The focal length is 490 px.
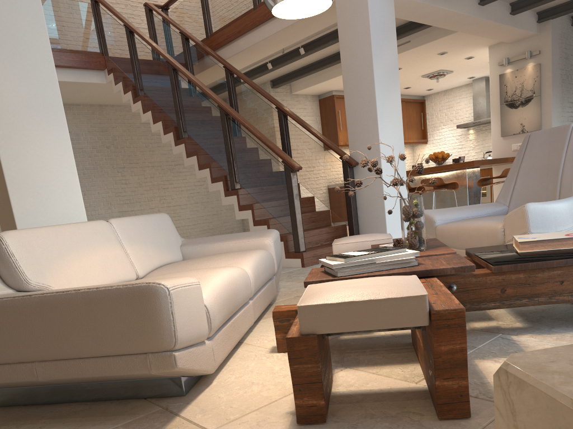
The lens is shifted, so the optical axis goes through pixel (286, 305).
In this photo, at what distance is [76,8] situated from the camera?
24.0ft

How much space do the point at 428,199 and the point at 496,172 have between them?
2.11 metres

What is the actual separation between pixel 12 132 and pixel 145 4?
6270mm

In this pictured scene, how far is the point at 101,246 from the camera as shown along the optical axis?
2.62 m

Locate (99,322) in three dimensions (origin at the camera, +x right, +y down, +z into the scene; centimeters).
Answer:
(-65, 6, 170)

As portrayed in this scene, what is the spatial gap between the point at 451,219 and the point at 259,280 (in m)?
1.62

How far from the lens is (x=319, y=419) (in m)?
1.60

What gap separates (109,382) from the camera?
204cm

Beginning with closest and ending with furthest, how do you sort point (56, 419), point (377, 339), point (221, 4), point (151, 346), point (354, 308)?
point (354, 308) < point (151, 346) < point (56, 419) < point (377, 339) < point (221, 4)

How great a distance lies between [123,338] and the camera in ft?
5.59

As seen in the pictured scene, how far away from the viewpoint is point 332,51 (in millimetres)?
8176

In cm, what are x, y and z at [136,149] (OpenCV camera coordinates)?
(-293, -305, 953)

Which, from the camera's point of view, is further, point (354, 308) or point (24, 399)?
point (24, 399)

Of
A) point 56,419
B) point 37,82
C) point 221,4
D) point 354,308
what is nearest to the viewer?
point 354,308

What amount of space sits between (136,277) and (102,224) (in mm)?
364

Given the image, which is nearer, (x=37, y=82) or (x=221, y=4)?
(x=37, y=82)

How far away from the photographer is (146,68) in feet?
22.2

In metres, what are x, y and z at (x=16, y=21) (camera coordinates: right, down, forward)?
(-1.66, -1.75, 3.00)

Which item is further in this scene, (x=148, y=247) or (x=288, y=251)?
(x=288, y=251)

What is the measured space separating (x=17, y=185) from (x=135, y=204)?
6770 millimetres

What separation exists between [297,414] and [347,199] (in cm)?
448

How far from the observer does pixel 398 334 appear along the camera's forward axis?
246 centimetres

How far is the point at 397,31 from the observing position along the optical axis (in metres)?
7.40
